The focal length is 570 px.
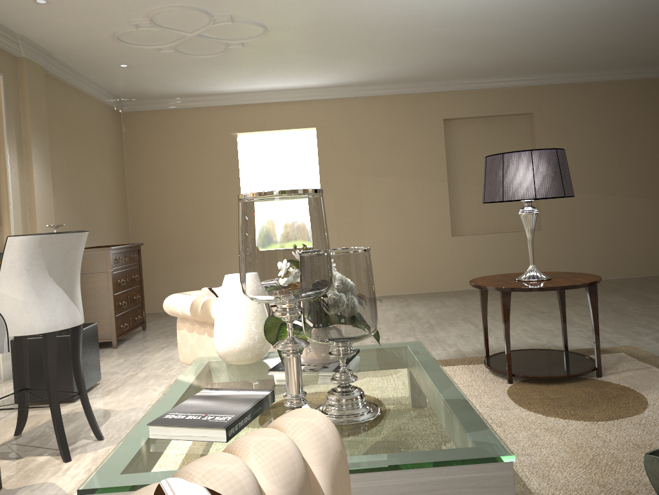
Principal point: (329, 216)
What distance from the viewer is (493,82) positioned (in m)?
6.42

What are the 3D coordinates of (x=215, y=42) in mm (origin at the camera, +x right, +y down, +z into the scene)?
(-908, -1387, 4530)

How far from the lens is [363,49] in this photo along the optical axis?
500 cm

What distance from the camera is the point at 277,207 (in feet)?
4.71

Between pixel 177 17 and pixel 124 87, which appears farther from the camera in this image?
pixel 124 87

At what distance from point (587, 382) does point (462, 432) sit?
9.74ft

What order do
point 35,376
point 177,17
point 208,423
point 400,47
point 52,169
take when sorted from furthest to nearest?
point 400,47 → point 52,169 → point 177,17 → point 35,376 → point 208,423

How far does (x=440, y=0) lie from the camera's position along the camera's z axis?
396 centimetres

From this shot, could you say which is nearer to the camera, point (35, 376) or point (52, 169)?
point (35, 376)

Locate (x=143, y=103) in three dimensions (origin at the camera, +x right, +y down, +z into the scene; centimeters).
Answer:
(-208, -127, 637)

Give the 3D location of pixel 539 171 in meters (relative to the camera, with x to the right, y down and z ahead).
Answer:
(1.06, -0.23, 2.88)

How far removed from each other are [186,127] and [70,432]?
13.9ft

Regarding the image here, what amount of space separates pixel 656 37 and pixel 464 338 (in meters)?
3.46

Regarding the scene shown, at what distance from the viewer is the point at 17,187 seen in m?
4.07

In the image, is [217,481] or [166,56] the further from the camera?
[166,56]

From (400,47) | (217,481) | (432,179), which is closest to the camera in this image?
(217,481)

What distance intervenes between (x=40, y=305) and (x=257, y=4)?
2.41 m

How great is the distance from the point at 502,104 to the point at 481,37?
1730 mm

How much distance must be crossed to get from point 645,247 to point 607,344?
346 centimetres

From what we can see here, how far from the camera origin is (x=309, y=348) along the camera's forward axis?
7.20 feet

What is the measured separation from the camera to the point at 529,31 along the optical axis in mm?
4828

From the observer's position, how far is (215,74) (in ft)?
18.0

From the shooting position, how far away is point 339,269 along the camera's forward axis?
1657 millimetres
